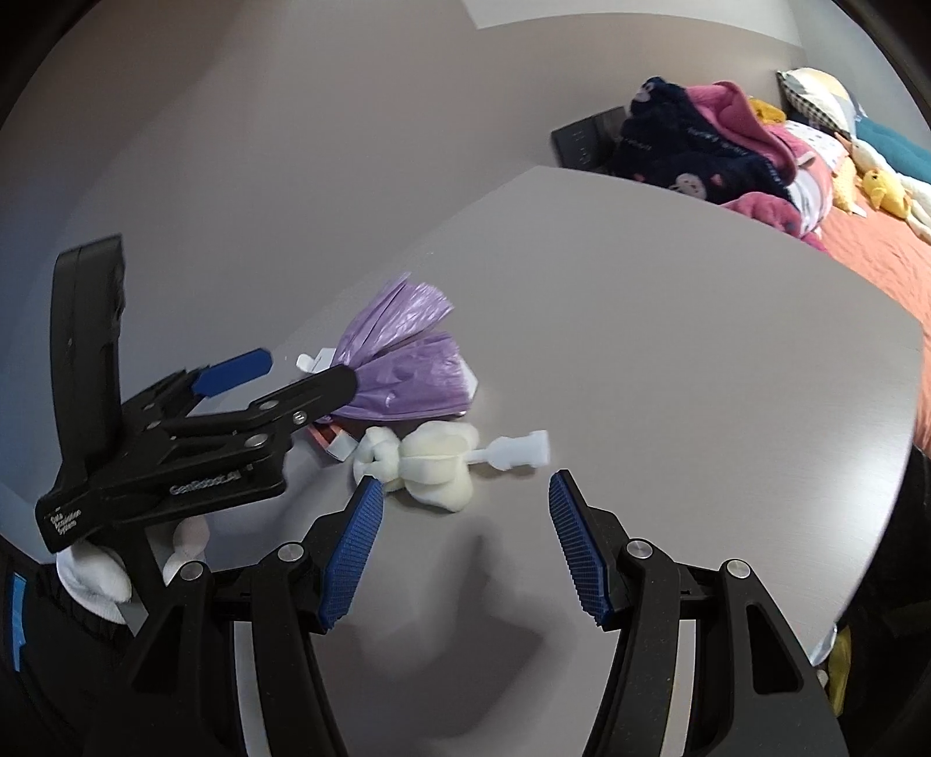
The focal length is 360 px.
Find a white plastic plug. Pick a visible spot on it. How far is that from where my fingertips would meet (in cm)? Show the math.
Where the fingertips would meet: pixel (470, 490), depth ≈ 12.9 cm
White plastic plug: pixel (518, 452), depth ≈ 17.2 cm
Forward = object depth − fingertip depth = 17.2 − 12.9 = 4.3 cm
Right of the fingertips ≈ 2.4 cm
Down from the fingertips ≈ -0.7 cm
Total distance = √(forward² + right² + down²) = √(4.3² + 2.4² + (-0.7)²) = 5.0 cm
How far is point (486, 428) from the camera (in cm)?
20.4
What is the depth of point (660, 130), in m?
0.328
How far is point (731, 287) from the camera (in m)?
0.186
